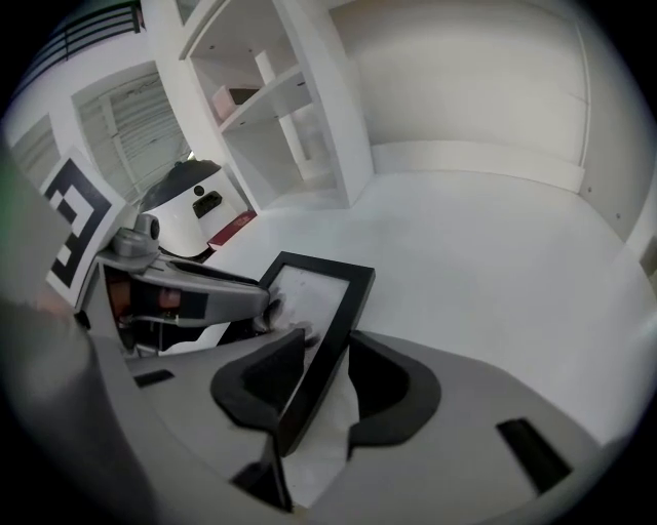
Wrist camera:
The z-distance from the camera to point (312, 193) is 15.5 inches.
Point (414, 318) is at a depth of 4.5 inches.
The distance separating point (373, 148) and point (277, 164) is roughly 11.4 inches.
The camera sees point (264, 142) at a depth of 14.6 inches.
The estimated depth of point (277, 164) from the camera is 16.8 inches.
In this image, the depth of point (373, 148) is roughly 14.6 inches.
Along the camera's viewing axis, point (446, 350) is 3.5 inches out.
